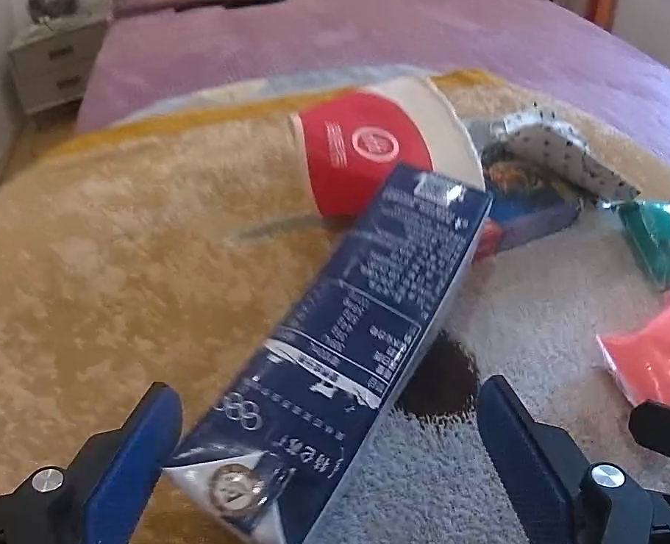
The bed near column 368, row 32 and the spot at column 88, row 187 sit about 92.3 cm from each other.
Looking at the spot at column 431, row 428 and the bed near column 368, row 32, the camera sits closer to the spot at column 431, row 428.
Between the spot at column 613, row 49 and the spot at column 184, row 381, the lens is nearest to the spot at column 184, row 381.
